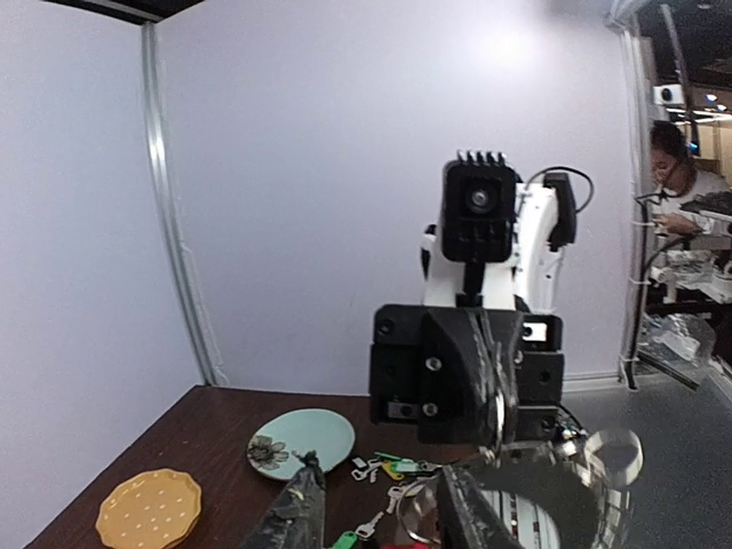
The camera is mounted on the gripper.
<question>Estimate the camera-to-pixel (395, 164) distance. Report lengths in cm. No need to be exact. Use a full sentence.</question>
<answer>The estimated depth of pixel (395, 164) from the camera is 70 cm.</answer>
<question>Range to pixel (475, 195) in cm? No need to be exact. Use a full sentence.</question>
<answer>Relative to the camera, pixel (475, 195) sits at a depth of 17 cm.</answer>
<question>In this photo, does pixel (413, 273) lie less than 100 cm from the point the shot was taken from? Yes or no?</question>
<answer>Yes.</answer>
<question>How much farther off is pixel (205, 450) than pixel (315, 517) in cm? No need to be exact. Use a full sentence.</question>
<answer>Pixel (205, 450) sits deeper in the scene than pixel (315, 517), by 57 cm.</answer>
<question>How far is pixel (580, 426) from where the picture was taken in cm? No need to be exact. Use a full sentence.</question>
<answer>In this image, the depth of pixel (580, 426) is roughly 59 cm.</answer>
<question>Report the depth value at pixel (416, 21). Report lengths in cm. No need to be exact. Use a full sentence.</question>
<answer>Measured from the camera, pixel (416, 21) is 60 cm away.</answer>
